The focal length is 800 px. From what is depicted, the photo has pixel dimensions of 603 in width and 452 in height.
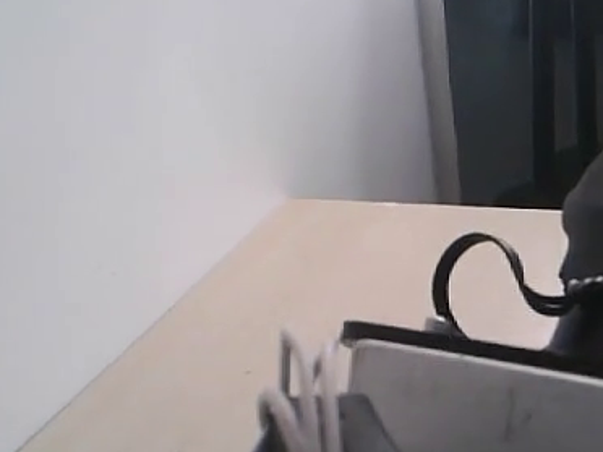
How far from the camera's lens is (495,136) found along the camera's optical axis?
7.600ft

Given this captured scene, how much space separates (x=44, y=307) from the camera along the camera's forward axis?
2.367 ft

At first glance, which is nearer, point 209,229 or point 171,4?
point 171,4

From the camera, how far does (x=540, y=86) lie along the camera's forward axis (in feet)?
7.67

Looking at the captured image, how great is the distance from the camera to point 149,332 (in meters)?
0.83

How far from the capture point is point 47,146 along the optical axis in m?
0.71

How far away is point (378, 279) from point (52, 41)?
0.40m

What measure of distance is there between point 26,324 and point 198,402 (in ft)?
0.54

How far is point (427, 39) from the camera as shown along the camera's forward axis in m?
1.49

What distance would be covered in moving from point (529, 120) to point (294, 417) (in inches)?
94.98

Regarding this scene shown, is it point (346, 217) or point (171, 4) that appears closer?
point (171, 4)

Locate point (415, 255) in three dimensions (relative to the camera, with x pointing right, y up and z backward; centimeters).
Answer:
(12.8, -3.3, -89.1)

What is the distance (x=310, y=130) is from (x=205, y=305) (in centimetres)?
36.9

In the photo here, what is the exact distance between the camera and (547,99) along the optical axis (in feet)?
7.74

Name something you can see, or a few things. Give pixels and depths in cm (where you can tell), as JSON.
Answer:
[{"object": "plain white wall", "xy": [44, 132], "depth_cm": 70.1}, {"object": "cable", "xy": [315, 447]}]

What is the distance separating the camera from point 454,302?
789 mm

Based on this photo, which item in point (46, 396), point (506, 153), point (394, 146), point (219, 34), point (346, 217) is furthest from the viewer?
point (506, 153)

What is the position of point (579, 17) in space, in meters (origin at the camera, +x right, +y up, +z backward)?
(0.787, 0.591, -2.271)
